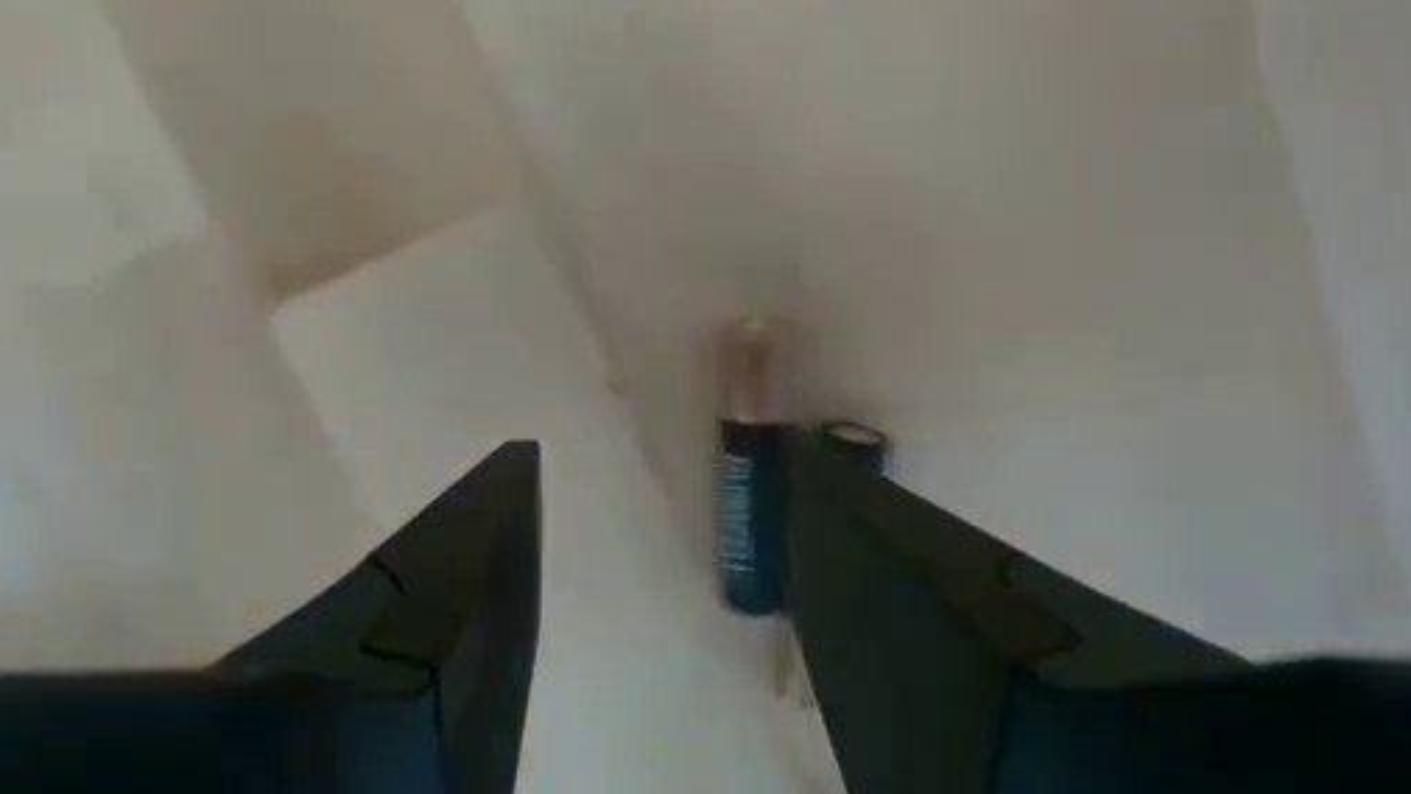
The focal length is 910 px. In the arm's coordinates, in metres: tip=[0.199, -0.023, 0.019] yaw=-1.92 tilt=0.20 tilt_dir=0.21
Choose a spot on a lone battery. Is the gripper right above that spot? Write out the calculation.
Lone battery: pixel (747, 501)
Spot straight below the gripper: (667, 405)
Error right in the image ≈ 0.013 m
Error up in the image ≈ -0.013 m
Image right, in the arm's axes = (cos(yaw), sin(yaw)) = (cos(-1.92), sin(-1.92)) = (-0.342, -0.940)
Image up, in the arm's axes = (-sin(yaw), cos(yaw)) = (0.940, -0.342)
Move = error right × image right + error up × image up = 0.013 × (-0.342, -0.940) + (-0.013) × (0.940, -0.342) = (-0.017, -0.008) m
Goal = tip + move = (0.199, -0.023) + (-0.017, -0.008) = (0.182, -0.031) m
Length of the move = √((-0.017)² + (-0.008)²) = 0.019 m
Lined up (within 0.02 m)? 0.019 < 0.02, so yes
